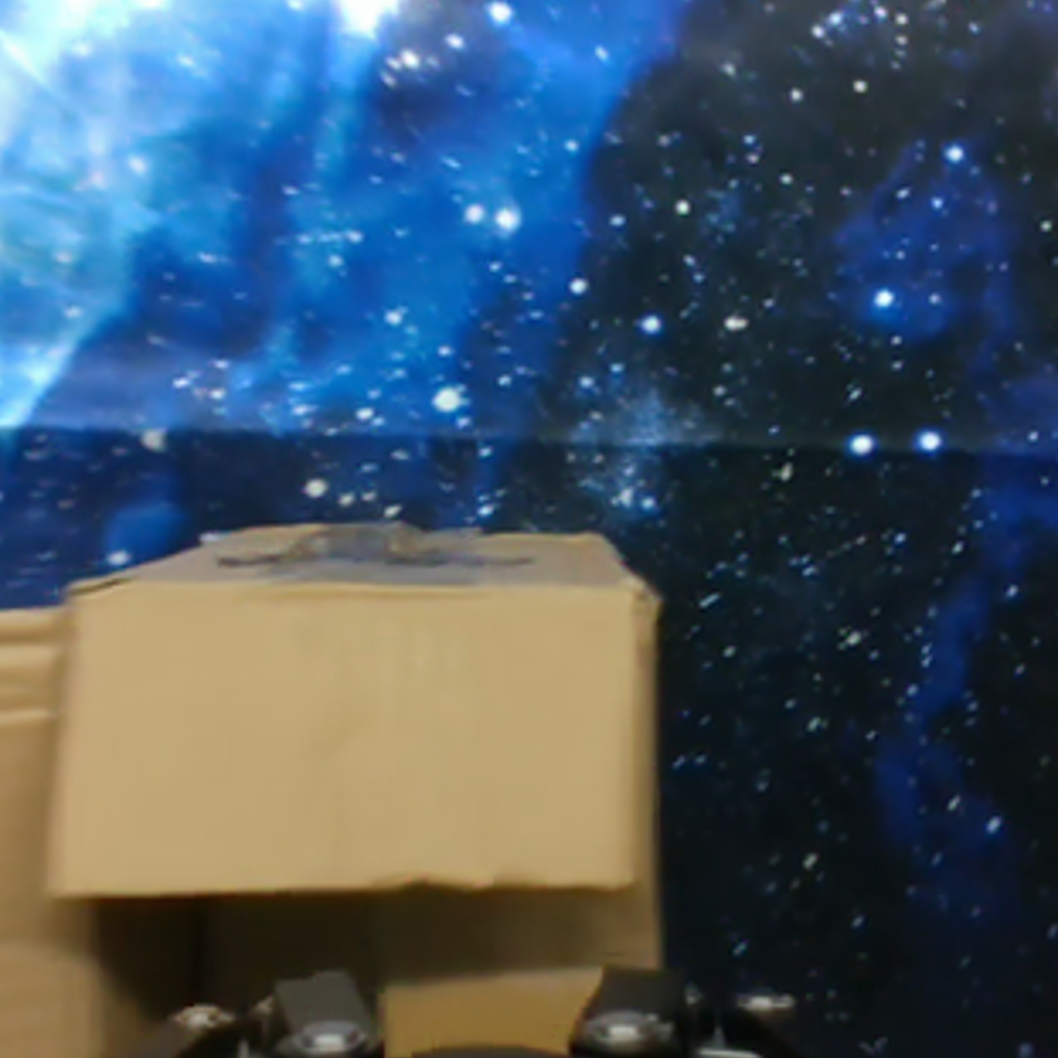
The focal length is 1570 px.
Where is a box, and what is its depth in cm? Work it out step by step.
Position in the image: (362, 688)
Edge pixels: (66, 711), (651, 711)
Size in the image = 651 - 66 = 585 px
Real size ≈ 10.2 cm
Depth = focal length · real size / size in the image = 1570 · 10.2 / 585 = 27.4 cm
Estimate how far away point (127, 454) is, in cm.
42.1
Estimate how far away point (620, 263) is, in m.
0.411
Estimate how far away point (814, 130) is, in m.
0.406
